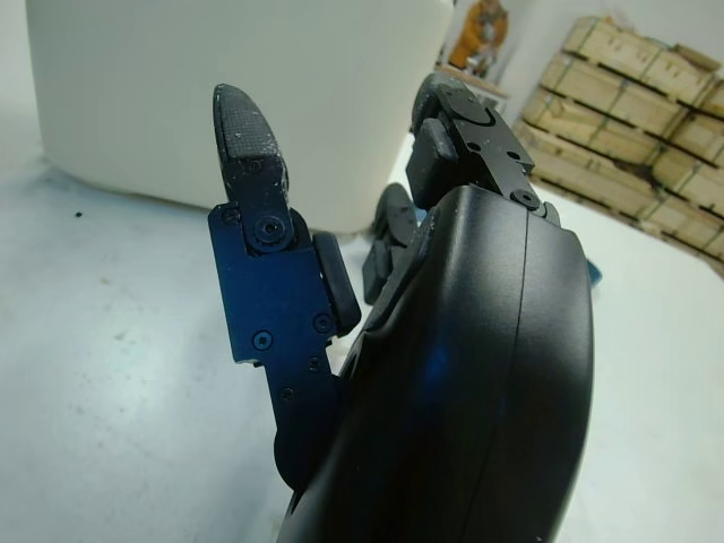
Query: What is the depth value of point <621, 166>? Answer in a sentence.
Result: Point <621, 166> sits about 2.66m away.
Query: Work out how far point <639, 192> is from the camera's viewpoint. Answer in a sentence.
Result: It's roughly 2.59m from the lens.
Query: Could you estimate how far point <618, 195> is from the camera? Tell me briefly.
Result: Somewhere near 2.62m.
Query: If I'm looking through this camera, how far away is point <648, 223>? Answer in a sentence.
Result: Point <648, 223> sits about 2.64m away.
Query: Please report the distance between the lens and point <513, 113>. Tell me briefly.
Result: Depth: 3.25m.
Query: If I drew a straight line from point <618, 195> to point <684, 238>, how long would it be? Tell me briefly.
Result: About 0.69m apart.
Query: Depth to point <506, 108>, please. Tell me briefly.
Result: Depth: 3.30m.
